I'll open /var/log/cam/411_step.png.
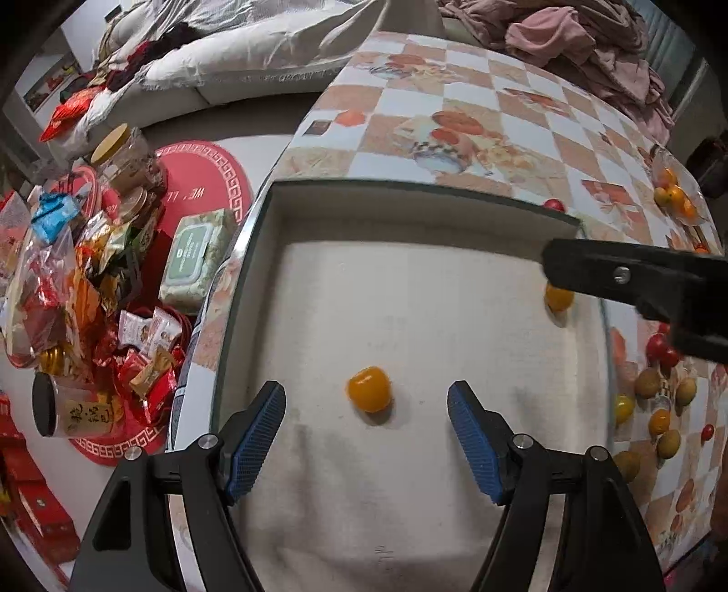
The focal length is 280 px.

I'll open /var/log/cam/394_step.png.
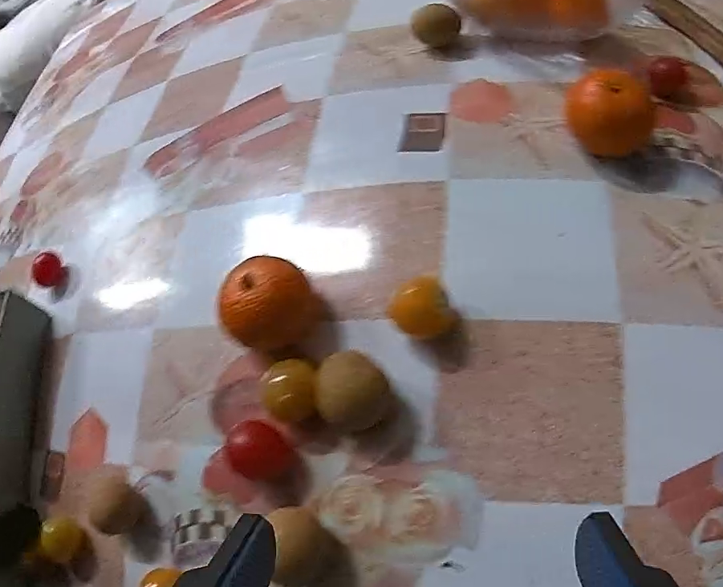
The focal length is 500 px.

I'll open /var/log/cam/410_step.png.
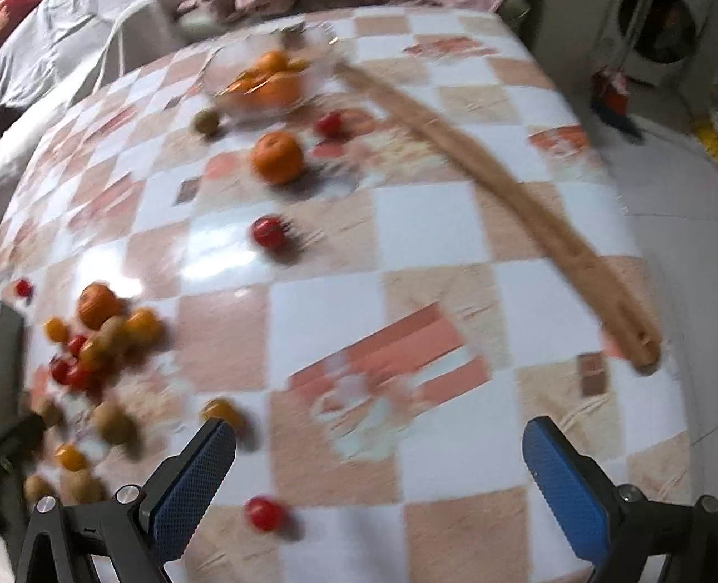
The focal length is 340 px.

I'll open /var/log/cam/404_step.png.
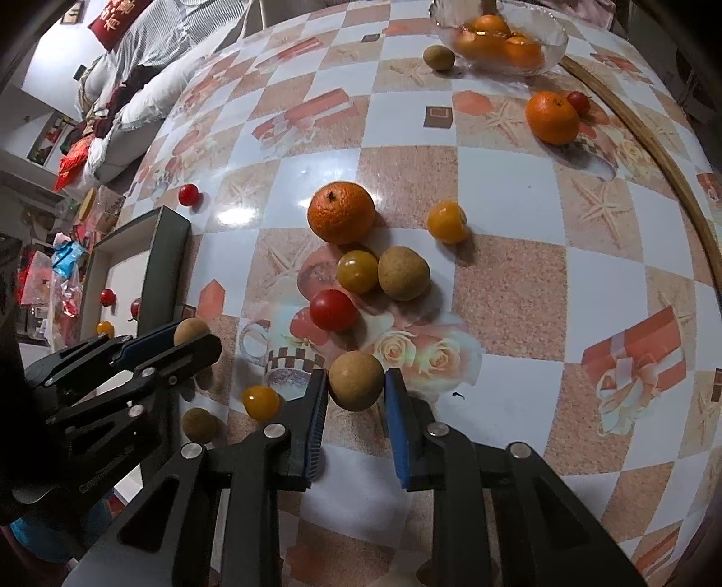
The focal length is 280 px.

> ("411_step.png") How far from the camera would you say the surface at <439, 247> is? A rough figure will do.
Looks like 17cm.
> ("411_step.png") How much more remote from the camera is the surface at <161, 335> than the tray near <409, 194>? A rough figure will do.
Something like 15cm.
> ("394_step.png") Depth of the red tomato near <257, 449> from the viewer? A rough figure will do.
Estimated at 16cm.
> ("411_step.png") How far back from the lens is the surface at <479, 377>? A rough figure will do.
I'd say 14cm.
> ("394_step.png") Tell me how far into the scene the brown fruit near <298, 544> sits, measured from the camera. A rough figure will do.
Roughly 14cm from the viewpoint.
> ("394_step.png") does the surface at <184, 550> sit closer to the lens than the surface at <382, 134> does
Yes
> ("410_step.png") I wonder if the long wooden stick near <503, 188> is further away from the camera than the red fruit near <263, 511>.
Yes
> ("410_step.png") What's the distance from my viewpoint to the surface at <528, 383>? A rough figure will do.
It's 16cm away.
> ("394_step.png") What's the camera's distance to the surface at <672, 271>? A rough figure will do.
I'd estimate 16cm.
